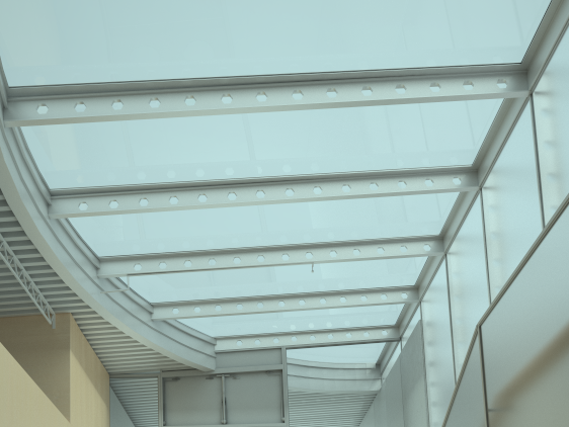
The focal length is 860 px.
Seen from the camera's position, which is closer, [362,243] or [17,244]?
[17,244]

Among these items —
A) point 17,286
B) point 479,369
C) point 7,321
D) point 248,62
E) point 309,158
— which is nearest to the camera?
point 479,369

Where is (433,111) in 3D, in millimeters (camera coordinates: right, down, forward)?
(1406, -906, 8716)

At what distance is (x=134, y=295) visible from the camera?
11992mm

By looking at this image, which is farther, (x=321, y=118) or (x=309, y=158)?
(x=309, y=158)

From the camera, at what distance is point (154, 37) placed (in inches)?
292

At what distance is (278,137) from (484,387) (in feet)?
18.3

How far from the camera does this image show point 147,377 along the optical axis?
13.8m

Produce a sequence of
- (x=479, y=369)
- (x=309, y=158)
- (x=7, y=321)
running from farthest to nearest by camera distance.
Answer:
(x=7, y=321)
(x=309, y=158)
(x=479, y=369)

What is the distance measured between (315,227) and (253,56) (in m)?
3.33

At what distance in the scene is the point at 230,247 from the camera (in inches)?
434

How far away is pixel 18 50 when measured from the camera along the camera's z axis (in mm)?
7396

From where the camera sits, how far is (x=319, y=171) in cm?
952

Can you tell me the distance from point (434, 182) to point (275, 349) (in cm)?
536

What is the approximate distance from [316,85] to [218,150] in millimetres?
1360

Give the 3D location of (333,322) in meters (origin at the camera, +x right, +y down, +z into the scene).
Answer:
(0.77, 1.66, 13.93)

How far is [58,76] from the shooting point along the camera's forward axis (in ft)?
25.3

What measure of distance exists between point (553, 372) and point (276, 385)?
37.5 feet

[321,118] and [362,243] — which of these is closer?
[321,118]

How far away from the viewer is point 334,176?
9612 mm

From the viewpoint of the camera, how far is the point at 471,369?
12.3 ft

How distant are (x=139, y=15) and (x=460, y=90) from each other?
277 centimetres

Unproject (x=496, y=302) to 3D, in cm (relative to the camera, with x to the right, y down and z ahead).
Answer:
(83, 33, 340)
